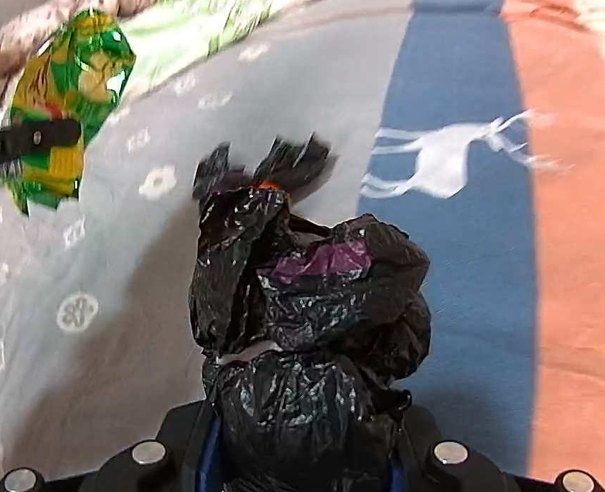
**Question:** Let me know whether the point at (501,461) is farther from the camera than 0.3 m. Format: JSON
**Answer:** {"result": false}

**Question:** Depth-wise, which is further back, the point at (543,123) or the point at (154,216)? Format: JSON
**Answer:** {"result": "point at (154,216)"}

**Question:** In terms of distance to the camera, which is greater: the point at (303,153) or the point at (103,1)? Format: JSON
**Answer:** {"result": "point at (103,1)"}

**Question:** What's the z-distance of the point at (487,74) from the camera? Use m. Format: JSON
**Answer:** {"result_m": 0.372}

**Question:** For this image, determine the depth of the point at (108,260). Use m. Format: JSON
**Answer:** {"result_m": 0.377}

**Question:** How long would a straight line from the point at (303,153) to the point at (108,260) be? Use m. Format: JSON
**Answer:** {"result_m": 0.203}

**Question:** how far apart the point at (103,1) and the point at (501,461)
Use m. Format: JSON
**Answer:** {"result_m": 1.401}

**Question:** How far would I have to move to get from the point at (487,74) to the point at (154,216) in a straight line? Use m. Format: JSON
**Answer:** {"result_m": 0.349}

